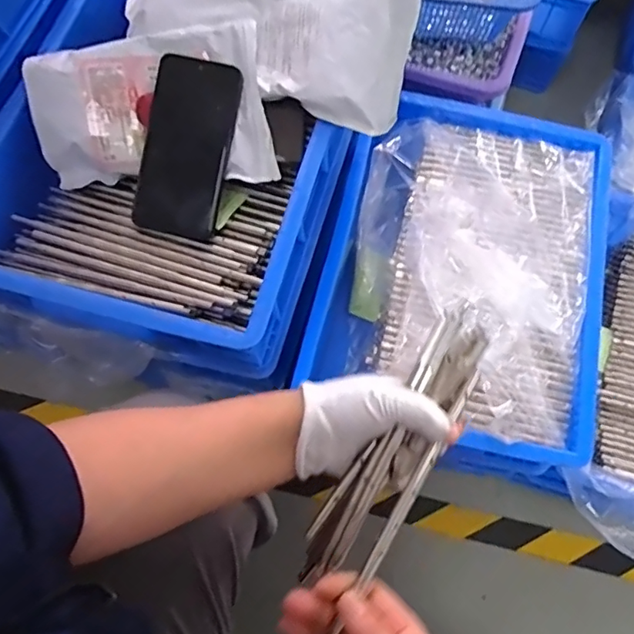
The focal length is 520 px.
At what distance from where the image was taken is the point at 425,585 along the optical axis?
0.737m

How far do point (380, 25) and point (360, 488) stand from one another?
0.407 metres

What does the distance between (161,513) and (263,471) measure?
0.224 feet

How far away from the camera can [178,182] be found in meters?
0.504

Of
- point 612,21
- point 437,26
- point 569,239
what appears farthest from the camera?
point 612,21

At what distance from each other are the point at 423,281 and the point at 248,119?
0.761 ft

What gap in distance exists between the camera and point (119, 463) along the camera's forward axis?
32.1 centimetres

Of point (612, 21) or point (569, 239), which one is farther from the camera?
point (612, 21)

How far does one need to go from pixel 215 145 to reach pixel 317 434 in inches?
11.97

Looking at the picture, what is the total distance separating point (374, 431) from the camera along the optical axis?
34.7cm

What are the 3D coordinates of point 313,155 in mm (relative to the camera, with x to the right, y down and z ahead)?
(-3, -149, 479)

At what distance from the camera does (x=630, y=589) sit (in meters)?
0.721

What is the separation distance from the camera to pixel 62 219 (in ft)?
1.683

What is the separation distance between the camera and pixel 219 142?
50.0 cm

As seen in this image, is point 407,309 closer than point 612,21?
Yes

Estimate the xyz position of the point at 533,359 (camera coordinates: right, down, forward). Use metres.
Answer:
(0.227, 0.044, 0.527)

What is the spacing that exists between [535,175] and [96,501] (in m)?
0.565

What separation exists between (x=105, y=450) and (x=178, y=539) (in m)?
0.109

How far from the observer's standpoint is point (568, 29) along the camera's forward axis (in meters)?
0.891

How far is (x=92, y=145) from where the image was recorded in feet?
1.589

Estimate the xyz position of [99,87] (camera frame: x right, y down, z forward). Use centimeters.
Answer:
(-19.4, -20.6, 47.9)

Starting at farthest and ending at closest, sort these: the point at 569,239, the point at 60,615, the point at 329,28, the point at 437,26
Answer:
the point at 437,26
the point at 569,239
the point at 329,28
the point at 60,615

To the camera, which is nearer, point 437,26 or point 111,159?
point 111,159
